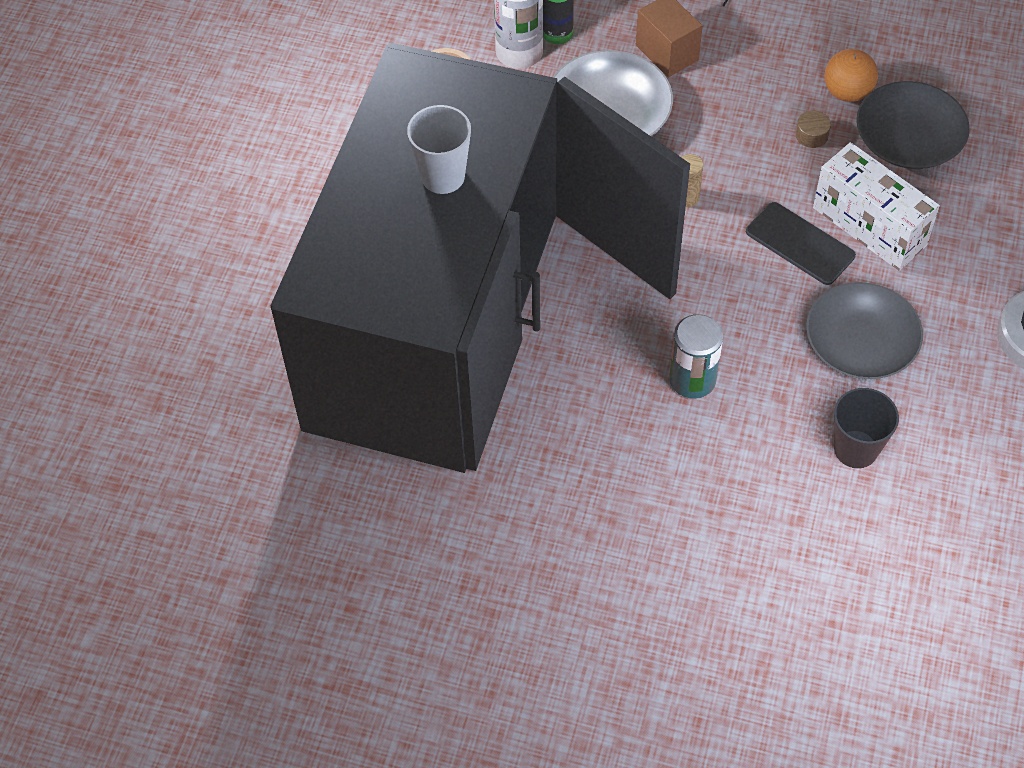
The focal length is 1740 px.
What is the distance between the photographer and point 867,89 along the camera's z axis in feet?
8.743

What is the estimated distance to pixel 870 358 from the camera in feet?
8.064

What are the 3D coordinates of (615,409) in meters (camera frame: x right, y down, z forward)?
(0.145, 0.036, 2.427)

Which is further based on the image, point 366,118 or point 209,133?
point 209,133

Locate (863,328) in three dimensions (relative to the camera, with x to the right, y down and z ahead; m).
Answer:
(0.503, -0.079, 2.485)

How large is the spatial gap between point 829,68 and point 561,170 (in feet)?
1.598

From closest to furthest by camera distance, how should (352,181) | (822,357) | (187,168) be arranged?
1. (352,181)
2. (822,357)
3. (187,168)

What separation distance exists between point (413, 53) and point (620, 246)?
41.2 centimetres

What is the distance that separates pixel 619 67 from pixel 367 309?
0.778 meters

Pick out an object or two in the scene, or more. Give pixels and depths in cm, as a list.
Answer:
- phone (800, 243): 255.9 cm
- can (695, 356): 233.5 cm

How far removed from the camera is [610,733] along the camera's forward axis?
2.181 metres

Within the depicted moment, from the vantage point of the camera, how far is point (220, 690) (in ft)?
7.284

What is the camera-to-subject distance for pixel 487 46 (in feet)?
9.132

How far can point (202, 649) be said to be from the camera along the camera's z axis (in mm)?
2250

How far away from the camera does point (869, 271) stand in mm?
2541

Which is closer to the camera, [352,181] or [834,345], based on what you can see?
[352,181]

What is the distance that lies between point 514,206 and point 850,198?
1.622ft

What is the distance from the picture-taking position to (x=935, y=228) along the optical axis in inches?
101.55
